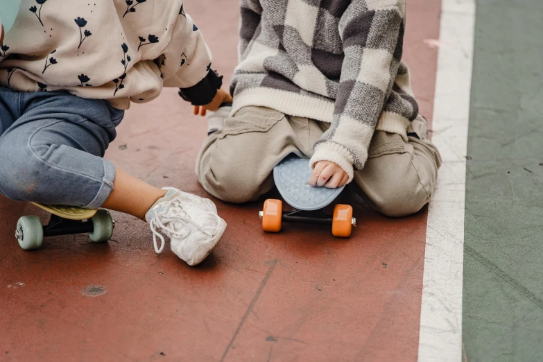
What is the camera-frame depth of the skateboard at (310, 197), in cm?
256.4
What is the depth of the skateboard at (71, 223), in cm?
250.7
